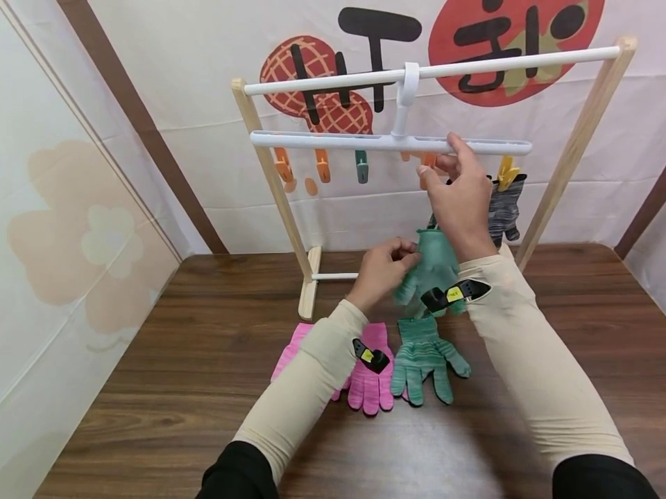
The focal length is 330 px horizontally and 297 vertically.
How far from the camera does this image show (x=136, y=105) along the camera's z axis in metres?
0.579

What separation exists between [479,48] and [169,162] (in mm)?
584

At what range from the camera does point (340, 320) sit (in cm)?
41.3

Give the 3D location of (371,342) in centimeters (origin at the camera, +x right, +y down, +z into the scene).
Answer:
(6.9, 18.6, 59.6)

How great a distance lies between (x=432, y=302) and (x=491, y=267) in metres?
0.082

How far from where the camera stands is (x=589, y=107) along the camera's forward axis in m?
0.395

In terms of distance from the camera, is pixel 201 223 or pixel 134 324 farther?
pixel 201 223

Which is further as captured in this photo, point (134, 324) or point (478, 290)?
point (134, 324)

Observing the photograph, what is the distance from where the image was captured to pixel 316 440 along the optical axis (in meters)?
0.496

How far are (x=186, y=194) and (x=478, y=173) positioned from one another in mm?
597

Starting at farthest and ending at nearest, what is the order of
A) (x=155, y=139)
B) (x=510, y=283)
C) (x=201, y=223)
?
(x=201, y=223) > (x=155, y=139) > (x=510, y=283)

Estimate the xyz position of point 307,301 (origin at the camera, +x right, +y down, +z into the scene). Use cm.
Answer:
(-5.3, 12.0, 69.0)

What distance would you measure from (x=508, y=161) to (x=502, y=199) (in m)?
0.075

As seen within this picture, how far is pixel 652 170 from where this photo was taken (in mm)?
600

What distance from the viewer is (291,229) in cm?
59.6

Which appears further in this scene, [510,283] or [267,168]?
[267,168]

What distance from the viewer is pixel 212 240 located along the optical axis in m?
0.833

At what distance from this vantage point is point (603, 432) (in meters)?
0.286

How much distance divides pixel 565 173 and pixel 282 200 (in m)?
0.418

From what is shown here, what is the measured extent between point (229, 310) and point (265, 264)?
163 millimetres

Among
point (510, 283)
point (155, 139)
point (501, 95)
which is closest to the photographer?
point (510, 283)

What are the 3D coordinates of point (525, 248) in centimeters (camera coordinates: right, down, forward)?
(35.4, -0.1, 60.4)

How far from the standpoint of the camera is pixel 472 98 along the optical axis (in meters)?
0.546
